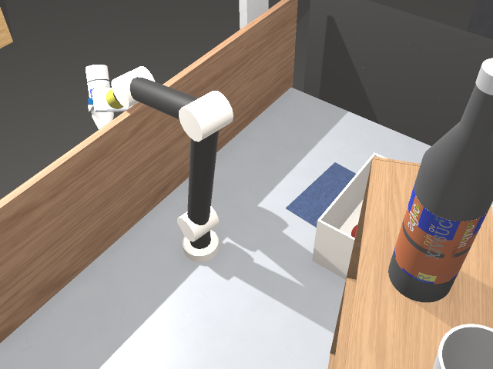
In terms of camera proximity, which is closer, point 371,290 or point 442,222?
point 442,222

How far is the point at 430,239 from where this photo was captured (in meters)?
0.555

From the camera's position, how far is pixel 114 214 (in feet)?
4.729

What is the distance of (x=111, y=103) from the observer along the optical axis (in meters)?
1.382

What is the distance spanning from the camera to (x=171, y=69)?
3441mm

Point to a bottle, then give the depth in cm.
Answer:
(447,201), 51.1 cm

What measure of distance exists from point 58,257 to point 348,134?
0.993 m

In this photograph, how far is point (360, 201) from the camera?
5.155 feet

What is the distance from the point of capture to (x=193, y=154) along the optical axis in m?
1.138

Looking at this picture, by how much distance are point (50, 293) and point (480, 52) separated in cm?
138.5

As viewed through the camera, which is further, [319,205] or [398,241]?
[319,205]

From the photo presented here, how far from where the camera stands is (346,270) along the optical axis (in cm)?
137.7

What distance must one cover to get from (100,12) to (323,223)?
10.558 feet

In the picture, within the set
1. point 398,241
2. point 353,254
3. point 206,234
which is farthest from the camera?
point 206,234

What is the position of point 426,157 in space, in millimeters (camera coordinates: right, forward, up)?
(176, 526, 27)

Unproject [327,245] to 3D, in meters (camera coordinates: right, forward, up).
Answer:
(0.205, 1.361, -0.155)

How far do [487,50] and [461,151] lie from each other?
1261 mm

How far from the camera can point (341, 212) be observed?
4.780ft
